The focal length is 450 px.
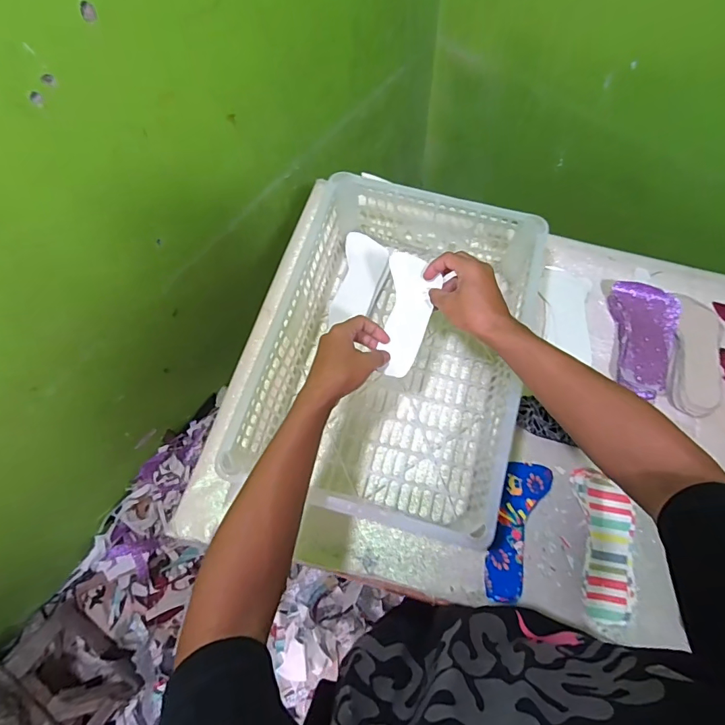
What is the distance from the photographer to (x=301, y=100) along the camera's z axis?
846 mm

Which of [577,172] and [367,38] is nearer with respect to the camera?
[367,38]

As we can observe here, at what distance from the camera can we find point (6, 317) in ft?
2.264

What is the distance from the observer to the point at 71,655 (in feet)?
3.936

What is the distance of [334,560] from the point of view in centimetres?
60.5

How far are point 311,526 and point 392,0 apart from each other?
980 millimetres

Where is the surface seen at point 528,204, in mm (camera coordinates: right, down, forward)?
(483, -460, 1245)

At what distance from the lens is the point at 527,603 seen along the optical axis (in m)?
0.568

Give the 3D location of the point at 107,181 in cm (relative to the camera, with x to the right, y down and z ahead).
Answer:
(-36.4, -26.1, 66.2)

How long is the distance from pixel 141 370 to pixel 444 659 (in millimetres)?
848

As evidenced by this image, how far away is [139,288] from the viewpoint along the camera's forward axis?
837 mm

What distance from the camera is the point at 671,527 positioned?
1.046 feet

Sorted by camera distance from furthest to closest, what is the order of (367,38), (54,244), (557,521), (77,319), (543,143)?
(543,143)
(367,38)
(77,319)
(54,244)
(557,521)

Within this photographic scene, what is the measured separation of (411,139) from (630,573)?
125.3cm

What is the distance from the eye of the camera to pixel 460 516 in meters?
0.604

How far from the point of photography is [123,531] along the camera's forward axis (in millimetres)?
1240

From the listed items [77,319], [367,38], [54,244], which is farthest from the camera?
[367,38]

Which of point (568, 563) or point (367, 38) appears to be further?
point (367, 38)

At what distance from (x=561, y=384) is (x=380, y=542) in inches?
13.07

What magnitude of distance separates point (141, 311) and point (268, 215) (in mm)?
331

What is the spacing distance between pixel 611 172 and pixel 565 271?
0.592m

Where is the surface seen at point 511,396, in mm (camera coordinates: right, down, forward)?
(179, 40, 522)

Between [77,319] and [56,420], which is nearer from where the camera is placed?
[77,319]
